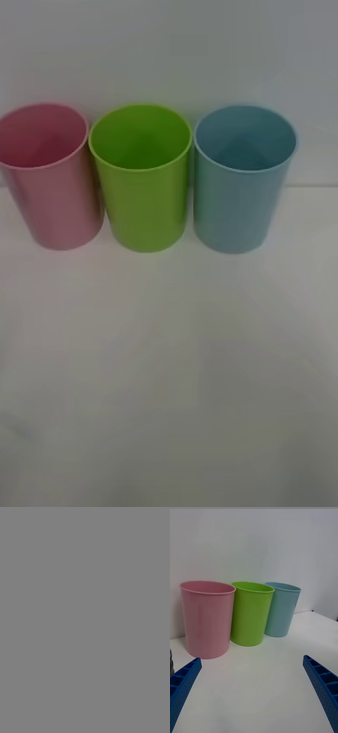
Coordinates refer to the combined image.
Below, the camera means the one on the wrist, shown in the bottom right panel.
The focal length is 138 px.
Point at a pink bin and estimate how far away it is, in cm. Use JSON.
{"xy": [206, 617], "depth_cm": 38.1}
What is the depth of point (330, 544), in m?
0.809
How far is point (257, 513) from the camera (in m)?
0.498
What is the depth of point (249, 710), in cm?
30.1
